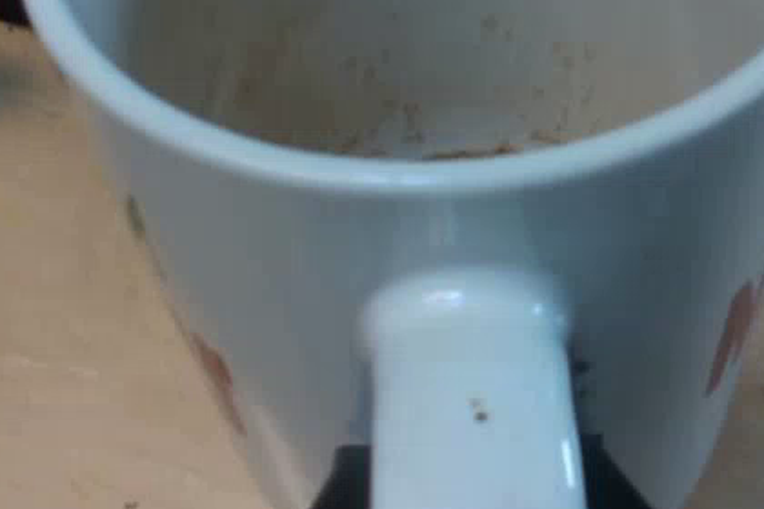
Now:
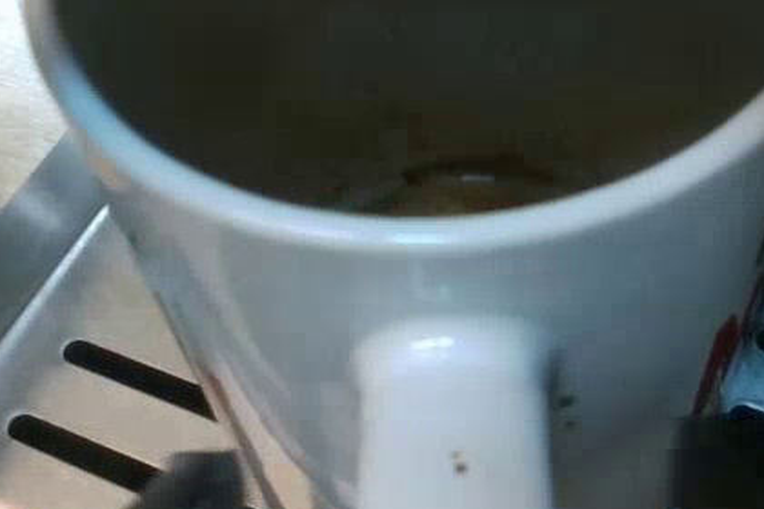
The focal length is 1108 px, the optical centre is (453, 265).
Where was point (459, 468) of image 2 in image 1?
moved
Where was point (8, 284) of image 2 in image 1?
out of view
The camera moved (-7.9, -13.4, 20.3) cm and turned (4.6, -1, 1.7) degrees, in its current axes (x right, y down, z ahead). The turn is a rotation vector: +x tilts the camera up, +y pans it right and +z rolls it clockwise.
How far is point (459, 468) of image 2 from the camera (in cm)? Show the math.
Same point in image 1: it moved, so can't triangulate
Depth ≈ 9.3 cm
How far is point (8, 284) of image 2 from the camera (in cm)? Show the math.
Same point in image 1: out of view, so can't triangulate
Depth ≈ 20.7 cm
